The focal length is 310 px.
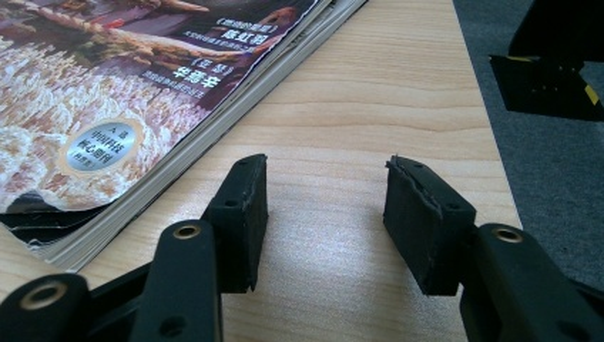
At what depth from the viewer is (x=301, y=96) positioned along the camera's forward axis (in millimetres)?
146

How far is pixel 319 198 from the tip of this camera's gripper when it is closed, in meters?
0.004

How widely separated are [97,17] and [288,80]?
0.381ft

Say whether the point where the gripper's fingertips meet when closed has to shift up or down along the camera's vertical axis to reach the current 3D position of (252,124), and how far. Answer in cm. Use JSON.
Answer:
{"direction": "up", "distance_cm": 2.7}

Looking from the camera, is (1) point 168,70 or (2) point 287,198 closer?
(2) point 287,198

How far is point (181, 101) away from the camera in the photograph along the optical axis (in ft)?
0.408

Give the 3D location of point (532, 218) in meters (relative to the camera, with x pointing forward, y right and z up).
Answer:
(0.822, 0.617, -0.129)

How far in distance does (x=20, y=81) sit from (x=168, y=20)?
7.4 cm

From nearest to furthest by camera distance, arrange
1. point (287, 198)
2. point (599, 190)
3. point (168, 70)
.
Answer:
point (287, 198) → point (168, 70) → point (599, 190)

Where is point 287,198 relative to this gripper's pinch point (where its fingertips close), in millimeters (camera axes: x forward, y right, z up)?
(1, -14, -4)

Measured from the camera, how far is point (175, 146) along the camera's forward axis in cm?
11.2

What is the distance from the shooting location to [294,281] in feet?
0.316

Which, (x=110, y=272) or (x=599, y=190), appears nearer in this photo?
(x=110, y=272)

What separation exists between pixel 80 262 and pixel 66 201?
0.067ft

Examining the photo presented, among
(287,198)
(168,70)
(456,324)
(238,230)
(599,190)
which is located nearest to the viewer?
(238,230)

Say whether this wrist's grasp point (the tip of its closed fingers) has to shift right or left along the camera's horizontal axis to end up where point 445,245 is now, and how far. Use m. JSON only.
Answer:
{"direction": "right", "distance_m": 0.023}

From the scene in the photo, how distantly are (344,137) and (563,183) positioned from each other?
1047 millimetres

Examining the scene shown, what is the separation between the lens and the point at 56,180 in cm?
10.6

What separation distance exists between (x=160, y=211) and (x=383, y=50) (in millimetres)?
137

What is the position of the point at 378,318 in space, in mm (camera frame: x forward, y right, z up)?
(90, 22, -43)

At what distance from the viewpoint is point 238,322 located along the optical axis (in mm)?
90

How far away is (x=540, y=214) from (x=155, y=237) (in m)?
1.006

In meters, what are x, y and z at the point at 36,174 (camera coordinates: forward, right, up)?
(0.107, -0.093, -0.001)

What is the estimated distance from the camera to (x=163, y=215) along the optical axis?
0.109 m

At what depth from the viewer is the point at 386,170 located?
4.77 inches

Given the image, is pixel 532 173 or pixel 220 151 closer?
pixel 220 151

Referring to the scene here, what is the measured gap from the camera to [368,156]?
0.125 meters
